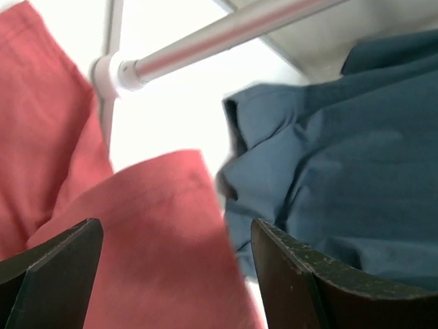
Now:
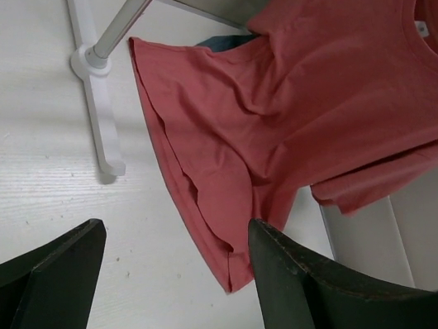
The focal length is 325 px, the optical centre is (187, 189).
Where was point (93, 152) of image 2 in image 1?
hidden
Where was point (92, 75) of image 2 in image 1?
[118, 98]
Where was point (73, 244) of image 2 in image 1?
on the gripper
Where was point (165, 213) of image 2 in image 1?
hidden
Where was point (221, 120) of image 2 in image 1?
[258, 189]
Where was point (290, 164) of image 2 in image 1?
hidden
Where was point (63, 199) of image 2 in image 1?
hidden
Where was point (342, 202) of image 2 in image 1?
out of view
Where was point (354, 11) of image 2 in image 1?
out of view
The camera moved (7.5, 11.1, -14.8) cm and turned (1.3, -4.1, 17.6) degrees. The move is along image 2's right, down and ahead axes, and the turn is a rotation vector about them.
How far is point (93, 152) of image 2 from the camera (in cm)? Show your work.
In image 1: hidden, so can't triangulate
Depth by eye: about 48.7 cm
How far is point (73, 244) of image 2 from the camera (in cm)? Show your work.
In image 1: it moves with the camera, so can't triangulate
Depth by eye: about 10.8 cm
